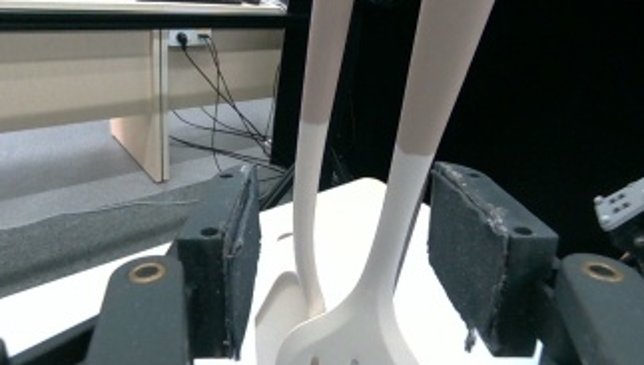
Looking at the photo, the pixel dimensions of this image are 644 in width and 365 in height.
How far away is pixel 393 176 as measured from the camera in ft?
0.562

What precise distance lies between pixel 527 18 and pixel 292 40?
2.472 feet

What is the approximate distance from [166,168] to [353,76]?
3.026 feet

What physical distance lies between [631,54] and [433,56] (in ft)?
3.741

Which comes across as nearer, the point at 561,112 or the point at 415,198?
the point at 415,198

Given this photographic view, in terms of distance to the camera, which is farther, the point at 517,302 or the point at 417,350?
the point at 417,350

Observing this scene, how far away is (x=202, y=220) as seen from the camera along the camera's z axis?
0.077 m

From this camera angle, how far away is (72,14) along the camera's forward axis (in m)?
0.936

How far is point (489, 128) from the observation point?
4.260ft

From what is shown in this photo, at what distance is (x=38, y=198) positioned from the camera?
5.521ft

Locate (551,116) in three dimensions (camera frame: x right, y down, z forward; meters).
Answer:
(0.617, -0.178, 1.170)

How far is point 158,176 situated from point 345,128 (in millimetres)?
871

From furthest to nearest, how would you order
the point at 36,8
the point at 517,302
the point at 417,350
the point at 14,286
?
the point at 14,286
the point at 36,8
the point at 417,350
the point at 517,302

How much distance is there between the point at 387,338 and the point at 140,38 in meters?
1.634

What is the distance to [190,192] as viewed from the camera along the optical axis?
6.154ft

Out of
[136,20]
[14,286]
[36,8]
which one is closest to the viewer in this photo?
[36,8]

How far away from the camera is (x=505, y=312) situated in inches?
3.06

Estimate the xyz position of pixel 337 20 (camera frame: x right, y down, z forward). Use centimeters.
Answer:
(0.6, -6.6, 17.3)

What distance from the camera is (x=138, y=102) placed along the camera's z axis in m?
1.672

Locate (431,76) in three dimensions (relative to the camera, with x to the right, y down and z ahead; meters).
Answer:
(0.038, -0.037, 0.149)

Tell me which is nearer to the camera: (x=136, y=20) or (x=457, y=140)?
(x=136, y=20)

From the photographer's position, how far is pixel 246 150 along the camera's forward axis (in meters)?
2.288

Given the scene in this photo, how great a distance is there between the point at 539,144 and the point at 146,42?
54.19 inches
